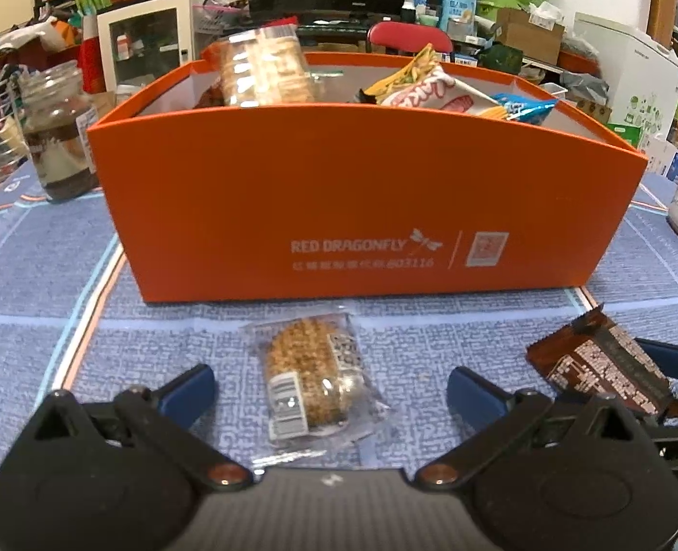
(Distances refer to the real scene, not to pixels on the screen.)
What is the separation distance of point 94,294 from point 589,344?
0.29 m

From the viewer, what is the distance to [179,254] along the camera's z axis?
0.526ft

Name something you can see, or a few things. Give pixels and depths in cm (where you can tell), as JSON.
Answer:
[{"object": "glass jar", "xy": [58, 139]}, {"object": "orange box", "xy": [363, 192], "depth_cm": 14.7}, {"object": "brown snack packet", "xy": [600, 371], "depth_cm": 13.9}]

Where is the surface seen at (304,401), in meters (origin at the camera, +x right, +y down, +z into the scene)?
(-0.013, 0.047, 0.128)

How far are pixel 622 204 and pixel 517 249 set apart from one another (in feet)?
0.26

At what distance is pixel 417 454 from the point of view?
0.433 ft

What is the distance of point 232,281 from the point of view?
6.89 inches

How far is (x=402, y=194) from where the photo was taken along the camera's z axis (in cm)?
14.9

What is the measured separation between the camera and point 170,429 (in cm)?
7.2

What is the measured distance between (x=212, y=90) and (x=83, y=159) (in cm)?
16.4

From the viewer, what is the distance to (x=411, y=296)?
0.20 m

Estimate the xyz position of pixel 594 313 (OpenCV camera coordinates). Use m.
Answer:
(0.150, 0.022, 0.172)

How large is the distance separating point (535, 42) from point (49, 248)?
71.41 inches

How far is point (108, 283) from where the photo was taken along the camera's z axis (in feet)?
0.64

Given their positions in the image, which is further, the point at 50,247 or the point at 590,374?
the point at 50,247

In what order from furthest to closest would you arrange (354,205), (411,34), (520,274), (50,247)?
(411,34) > (50,247) > (520,274) > (354,205)

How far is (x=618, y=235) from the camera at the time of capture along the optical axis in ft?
0.89

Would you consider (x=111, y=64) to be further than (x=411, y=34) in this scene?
Yes
